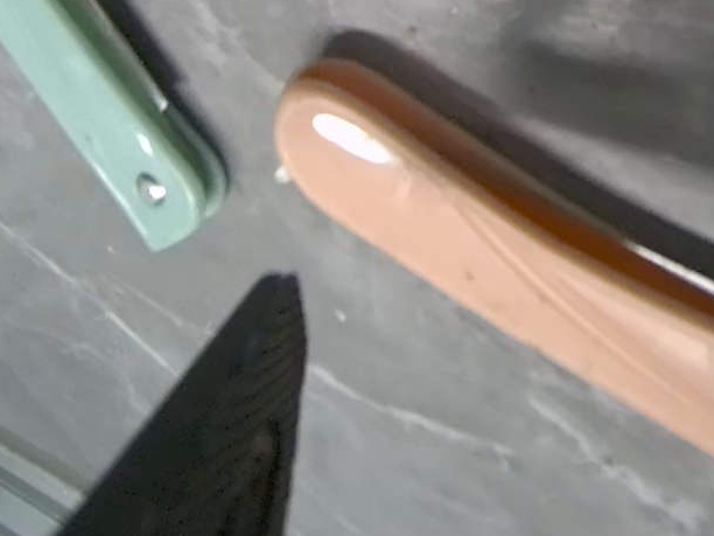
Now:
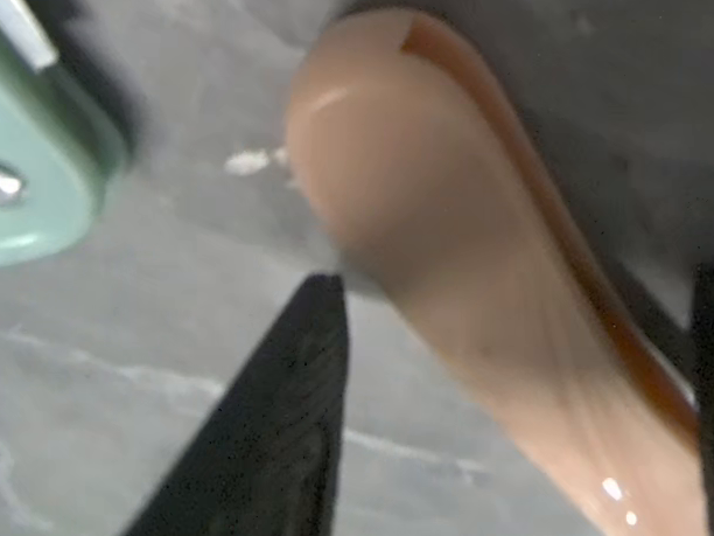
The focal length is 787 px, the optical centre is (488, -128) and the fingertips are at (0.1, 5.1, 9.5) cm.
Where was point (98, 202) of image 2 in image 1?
[204, 202]
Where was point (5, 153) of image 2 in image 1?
[150, 168]
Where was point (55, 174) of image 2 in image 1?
[174, 181]
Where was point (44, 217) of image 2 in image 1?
[175, 212]
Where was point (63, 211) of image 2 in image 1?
[184, 207]
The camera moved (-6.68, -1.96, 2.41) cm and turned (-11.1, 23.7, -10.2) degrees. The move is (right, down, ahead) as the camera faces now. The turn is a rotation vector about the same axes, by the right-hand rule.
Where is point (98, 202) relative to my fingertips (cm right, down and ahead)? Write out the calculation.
Same point in image 1: (204, 202)
Lens distortion: small
Without the rotation = (204, 202) rotated by (11.1, -23.7, 10.2) degrees = (-282, 3)
Disparity in x = -282 − 98 = -380 px
Pixels from centre = -282 − 488 = -770 px
Depth = (focal length × move right − pixels from centre × move ahead) / disparity = (787 × (-6.68) − (-770) × 2.41) / (-380) = (-5257.16 − (-1855.7)) / (-380) = -3401.46 / (-380) = 9.0 cm
Right of the camera ≈ -4.5 cm
Down from the camera ≈ 3.5 cm
From the fingertips = (right, down, depth) − fingertips = (-4.5, 3.5, 9.0) − (0.1, 5.1, 9.5) = (-4.6, -1.6, -0.5) cm
Would closing now pinch that exact spot? maybe
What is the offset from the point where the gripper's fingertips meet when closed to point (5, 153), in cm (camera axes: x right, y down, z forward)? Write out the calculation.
Same point in image 1: (150, 168)
Lens distortion: small
Without the rotation = (150, 168) rotated by (11.1, -23.7, 10.2) degrees = (-370, -42)
Disparity in x = -370 − 5 = -375 px
Pixels from centre = -370 − 488 = -858 px
Depth = (focal length × move right − pixels from centre × move ahead) / disparity = (787 × (-6.68) − (-858) × 2.41) / (-375) = (-5257.16 − (-2067.78)) / (-375) = -3189.38 / (-375) = 8.5 cm
Right of the camera ≈ -5.3 cm
Down from the camera ≈ 2.9 cm
From the fingertips = (right, down, depth) − fingertips = (-5.3, 2.9, 8.5) − (0.1, 5.1, 9.5) = (-5.4, -2.2, -1.0) cm
Would closing now pinch that exact spot? no
